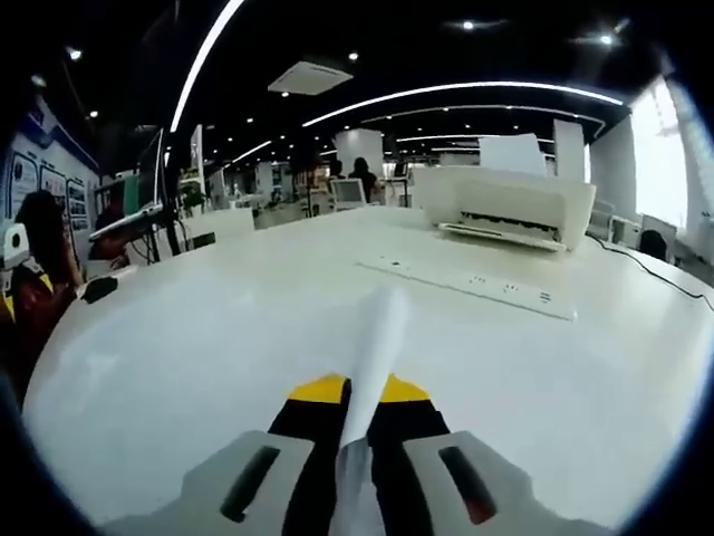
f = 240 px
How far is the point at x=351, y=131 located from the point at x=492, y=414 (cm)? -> roughly 538.3 centimetres
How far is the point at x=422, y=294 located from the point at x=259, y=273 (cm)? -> roughly 15.6 centimetres
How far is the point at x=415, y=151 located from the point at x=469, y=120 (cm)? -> roughly 162.2 centimetres
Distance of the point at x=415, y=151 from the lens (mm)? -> Its depth is about 4655 millimetres.
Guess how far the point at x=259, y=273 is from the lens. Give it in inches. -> That's 8.7 inches.
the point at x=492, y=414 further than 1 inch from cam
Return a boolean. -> true
